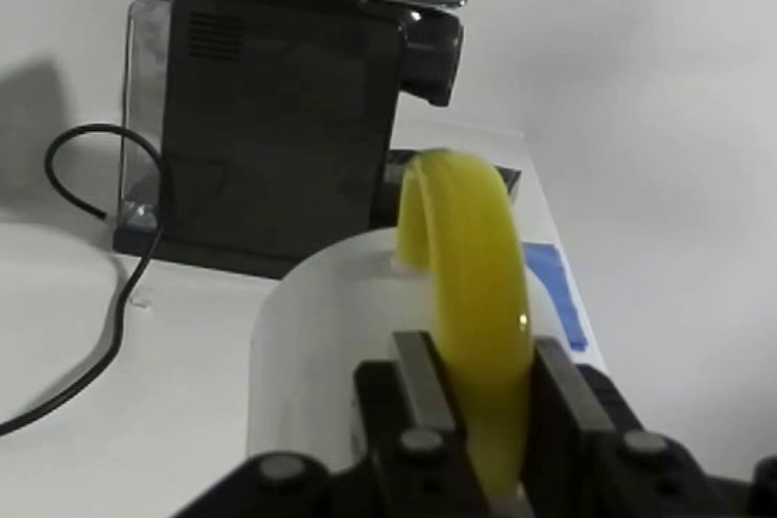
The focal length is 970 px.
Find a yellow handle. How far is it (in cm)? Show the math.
Position in the image: (460, 239)
Edges: (434, 151), (517, 482)
Span in pixels = √((517 - 434)² + (482 - 151)²) = 341 px
True span ≈ 6.2 cm
Depth = focal length × true span / span in pixels = 970 × 6.2 / 341 = 17.6 cm
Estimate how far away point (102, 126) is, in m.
0.80
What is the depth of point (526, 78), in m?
1.43
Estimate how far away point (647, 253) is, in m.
1.50
